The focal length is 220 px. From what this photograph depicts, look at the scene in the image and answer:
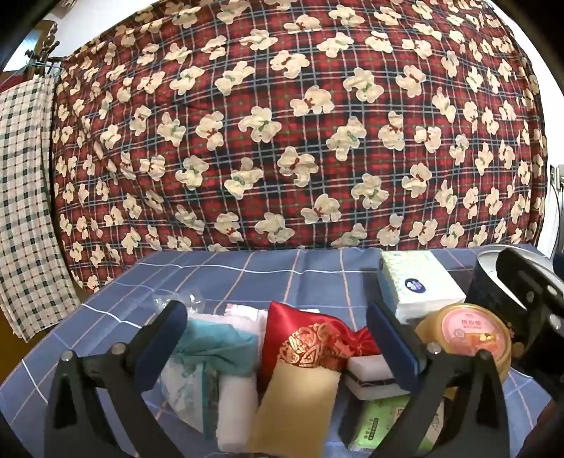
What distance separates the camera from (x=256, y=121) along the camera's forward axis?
1.126ft

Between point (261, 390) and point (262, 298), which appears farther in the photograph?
point (262, 298)

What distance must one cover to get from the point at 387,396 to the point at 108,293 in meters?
0.445

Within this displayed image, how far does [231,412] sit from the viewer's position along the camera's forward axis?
4.58 inches

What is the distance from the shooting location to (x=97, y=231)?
51.3 centimetres

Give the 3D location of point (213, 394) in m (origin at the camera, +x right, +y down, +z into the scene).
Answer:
(-0.049, 0.118, 0.131)

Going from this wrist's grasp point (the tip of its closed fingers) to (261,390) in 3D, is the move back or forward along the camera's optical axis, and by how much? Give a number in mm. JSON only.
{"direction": "forward", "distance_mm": 20}

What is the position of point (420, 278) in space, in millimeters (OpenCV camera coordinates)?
(173, 44, 214)

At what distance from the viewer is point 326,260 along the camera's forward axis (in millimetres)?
395

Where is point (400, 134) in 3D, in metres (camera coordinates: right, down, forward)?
(0.237, -0.202, 0.322)

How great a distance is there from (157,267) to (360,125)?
1.610 feet

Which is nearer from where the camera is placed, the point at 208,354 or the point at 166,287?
the point at 208,354

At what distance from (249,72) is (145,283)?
0.442m

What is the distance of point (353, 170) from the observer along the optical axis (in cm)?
36.3

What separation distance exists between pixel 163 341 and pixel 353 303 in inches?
9.98

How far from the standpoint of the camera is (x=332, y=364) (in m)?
0.151

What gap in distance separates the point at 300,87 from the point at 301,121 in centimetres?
6.9

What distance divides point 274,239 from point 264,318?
10.26 inches

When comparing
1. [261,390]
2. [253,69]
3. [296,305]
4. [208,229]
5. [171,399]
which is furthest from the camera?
[208,229]

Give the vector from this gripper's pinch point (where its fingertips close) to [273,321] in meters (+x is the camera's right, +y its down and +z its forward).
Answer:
(-0.001, 0.026, 0.023)

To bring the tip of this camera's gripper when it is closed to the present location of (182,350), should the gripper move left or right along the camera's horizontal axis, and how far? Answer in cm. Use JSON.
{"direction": "left", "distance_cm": 7.0}

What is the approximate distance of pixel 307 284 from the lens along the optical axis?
1.072 ft

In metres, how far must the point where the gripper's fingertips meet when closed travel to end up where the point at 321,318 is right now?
0.057

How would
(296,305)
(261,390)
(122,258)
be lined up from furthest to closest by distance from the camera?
1. (122,258)
2. (296,305)
3. (261,390)

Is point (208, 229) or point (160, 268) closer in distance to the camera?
point (160, 268)

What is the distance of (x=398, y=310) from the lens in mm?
194

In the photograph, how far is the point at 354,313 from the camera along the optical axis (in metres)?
0.255
